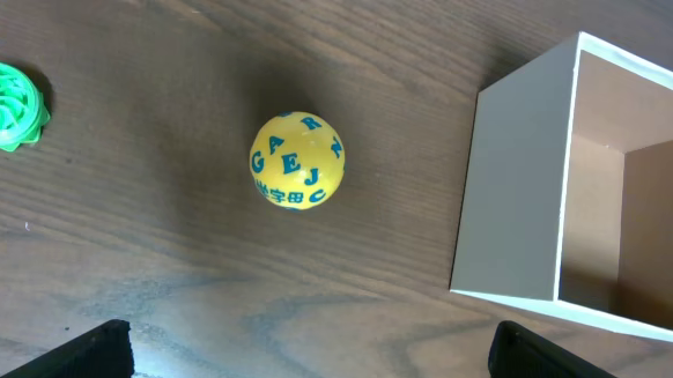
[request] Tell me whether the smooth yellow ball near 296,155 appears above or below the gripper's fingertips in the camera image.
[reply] above
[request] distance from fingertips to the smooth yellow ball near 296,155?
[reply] 0.150 m
